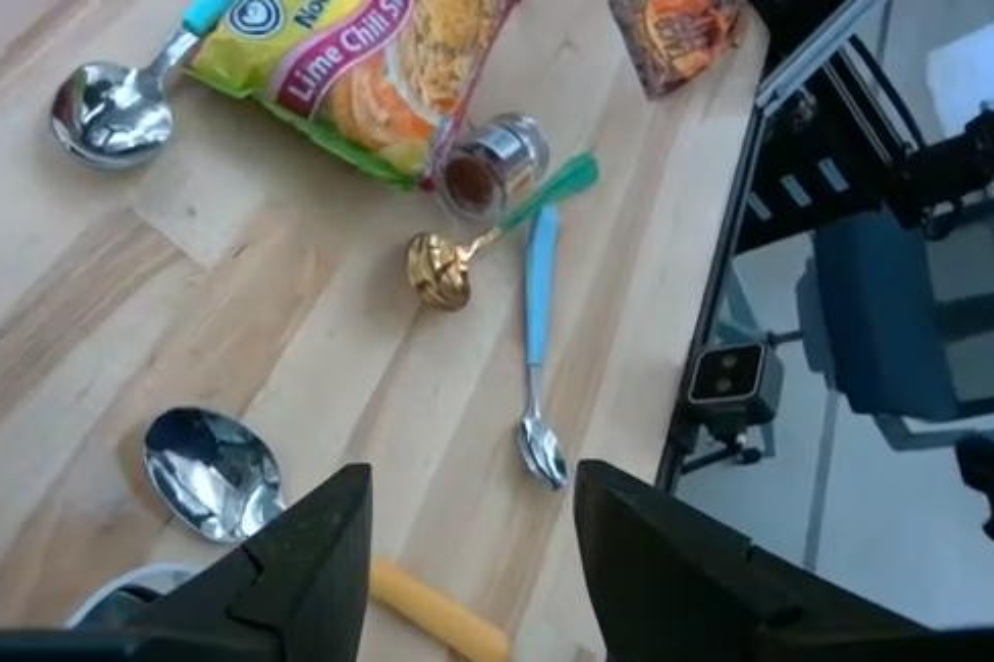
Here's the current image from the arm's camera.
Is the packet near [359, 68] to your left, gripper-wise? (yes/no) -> yes
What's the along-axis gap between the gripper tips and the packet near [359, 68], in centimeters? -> 20.5 centimeters or so.
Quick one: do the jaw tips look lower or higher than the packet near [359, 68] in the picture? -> The jaw tips are lower in the picture.
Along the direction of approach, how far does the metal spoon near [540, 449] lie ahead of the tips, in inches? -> 7.8 inches or so.
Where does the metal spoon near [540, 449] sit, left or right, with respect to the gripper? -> For the metal spoon near [540, 449], it's right.
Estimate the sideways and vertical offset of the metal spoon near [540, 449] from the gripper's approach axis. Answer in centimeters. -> Go 5.0 centimeters right and 9.2 centimeters down.
